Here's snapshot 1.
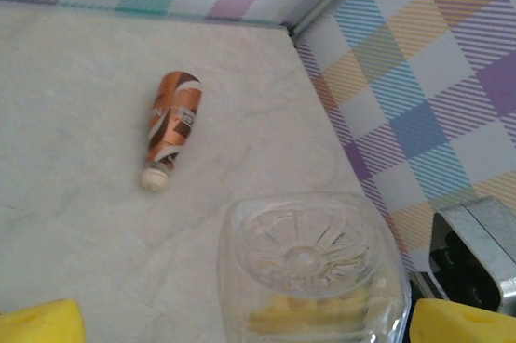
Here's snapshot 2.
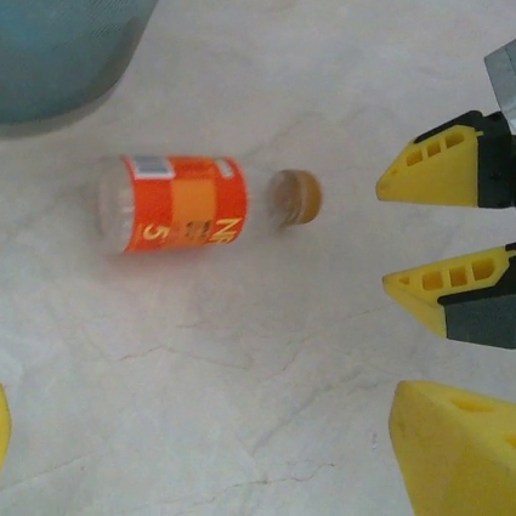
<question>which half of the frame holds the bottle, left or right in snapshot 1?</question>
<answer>left</answer>
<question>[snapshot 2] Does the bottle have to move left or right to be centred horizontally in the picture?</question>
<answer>right</answer>
